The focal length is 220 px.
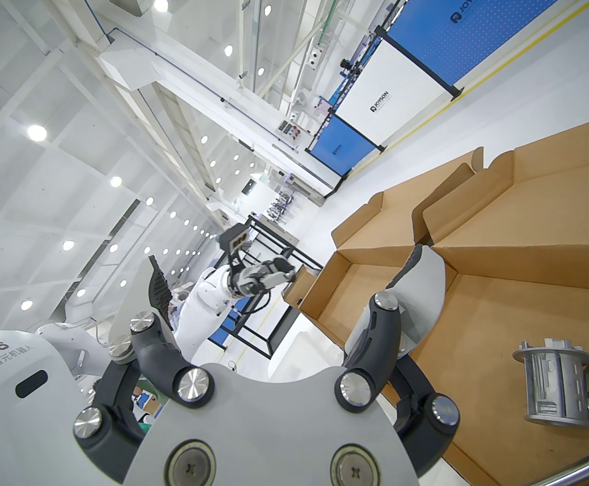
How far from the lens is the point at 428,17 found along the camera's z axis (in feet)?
6.63

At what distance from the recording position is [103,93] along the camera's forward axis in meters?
2.58

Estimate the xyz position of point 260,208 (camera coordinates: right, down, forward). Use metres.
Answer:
(-0.515, -0.610, 4.954)

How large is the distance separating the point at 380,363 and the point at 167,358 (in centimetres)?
6.5

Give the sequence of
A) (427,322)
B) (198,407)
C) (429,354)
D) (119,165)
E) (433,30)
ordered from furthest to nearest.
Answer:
(119,165) → (433,30) → (429,354) → (427,322) → (198,407)

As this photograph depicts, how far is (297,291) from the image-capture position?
1.59m

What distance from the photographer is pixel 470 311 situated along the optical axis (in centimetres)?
28.5

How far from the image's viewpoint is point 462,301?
11.92 inches

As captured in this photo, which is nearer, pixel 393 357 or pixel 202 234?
pixel 393 357

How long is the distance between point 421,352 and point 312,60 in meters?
5.40

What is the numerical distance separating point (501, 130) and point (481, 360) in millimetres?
1988

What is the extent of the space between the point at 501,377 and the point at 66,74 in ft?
11.89

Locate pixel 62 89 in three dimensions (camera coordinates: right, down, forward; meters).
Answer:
(-2.317, -1.570, 2.152)

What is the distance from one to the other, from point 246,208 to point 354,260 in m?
4.50

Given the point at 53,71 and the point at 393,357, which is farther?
the point at 53,71

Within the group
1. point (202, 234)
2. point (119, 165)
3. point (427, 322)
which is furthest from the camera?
point (202, 234)

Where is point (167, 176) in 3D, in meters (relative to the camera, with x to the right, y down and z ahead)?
(-2.276, -1.176, 4.369)

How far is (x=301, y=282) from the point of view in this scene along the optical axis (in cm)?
160.4

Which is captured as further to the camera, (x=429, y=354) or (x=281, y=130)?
(x=281, y=130)

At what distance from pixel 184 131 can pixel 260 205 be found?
6.589 ft

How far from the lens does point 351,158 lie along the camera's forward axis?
4.44 metres

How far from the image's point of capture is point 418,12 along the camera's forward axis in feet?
6.68

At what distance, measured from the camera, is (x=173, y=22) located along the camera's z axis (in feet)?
8.69
